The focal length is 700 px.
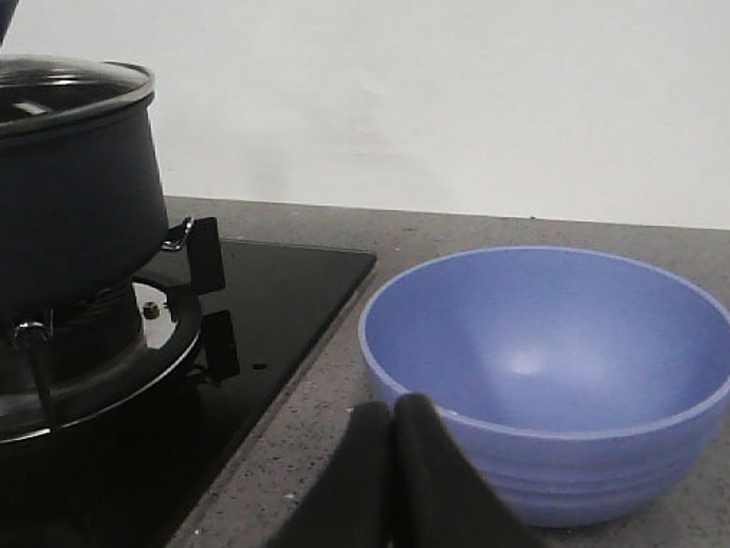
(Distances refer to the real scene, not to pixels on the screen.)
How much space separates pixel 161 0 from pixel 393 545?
23.11 inches

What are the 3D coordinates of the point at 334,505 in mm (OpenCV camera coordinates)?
(-3, 26, 81)

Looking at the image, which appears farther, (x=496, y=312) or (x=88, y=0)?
(x=88, y=0)

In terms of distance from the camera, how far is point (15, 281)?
0.316m

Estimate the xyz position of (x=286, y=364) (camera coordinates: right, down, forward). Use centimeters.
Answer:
(-4.3, 5.0, 39.0)

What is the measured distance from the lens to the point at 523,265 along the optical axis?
344 millimetres

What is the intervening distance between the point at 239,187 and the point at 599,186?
12.63 inches

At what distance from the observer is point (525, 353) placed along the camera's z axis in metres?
0.341

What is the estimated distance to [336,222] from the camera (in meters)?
0.585

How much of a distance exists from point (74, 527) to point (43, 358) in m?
0.095

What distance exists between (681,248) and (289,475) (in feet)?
1.108

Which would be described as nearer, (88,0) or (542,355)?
(542,355)

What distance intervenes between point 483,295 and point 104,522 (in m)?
0.191

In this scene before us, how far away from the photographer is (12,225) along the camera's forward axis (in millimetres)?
307

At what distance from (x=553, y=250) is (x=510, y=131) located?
9.70 inches

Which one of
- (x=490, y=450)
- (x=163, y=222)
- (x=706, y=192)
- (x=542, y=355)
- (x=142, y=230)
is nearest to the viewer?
(x=490, y=450)

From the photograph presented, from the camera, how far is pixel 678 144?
1.741 feet

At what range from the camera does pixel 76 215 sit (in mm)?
324

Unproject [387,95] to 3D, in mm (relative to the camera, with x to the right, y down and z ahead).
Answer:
(18, -147, 578)

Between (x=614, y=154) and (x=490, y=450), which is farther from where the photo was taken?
(x=614, y=154)

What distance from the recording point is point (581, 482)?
22.4 centimetres

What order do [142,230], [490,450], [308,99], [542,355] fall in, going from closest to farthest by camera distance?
[490,450], [542,355], [142,230], [308,99]

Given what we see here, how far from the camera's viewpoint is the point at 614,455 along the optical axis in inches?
8.51
